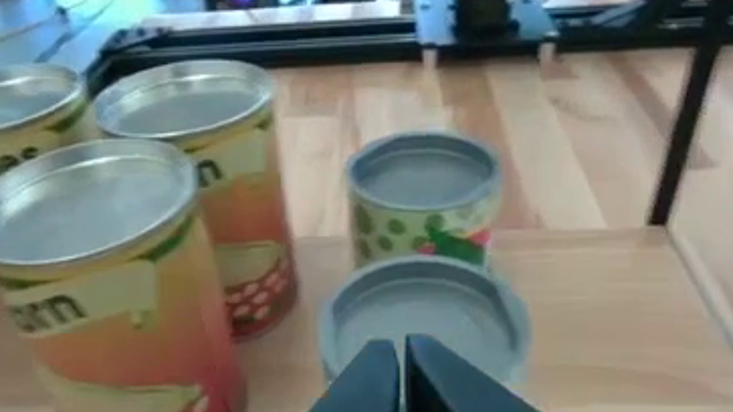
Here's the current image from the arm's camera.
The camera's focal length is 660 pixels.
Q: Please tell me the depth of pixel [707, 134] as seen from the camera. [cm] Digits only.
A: 49.4
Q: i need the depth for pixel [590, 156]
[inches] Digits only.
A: 18.7
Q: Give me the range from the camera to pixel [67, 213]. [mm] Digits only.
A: 190
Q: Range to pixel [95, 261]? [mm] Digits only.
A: 166
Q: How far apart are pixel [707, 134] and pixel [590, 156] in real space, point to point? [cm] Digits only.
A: 9.5
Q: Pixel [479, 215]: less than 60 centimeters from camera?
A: yes
